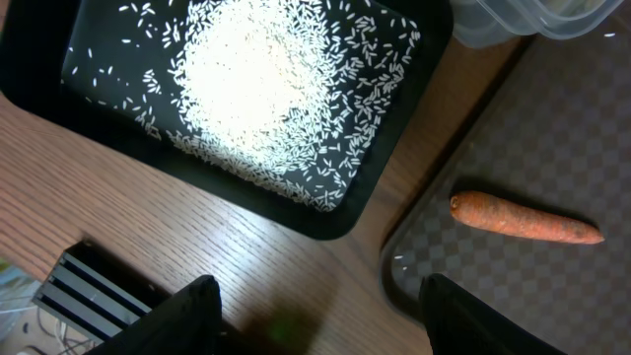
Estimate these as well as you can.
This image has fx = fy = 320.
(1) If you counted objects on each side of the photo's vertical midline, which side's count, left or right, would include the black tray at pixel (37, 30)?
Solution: left
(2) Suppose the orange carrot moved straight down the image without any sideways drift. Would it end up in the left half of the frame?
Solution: no
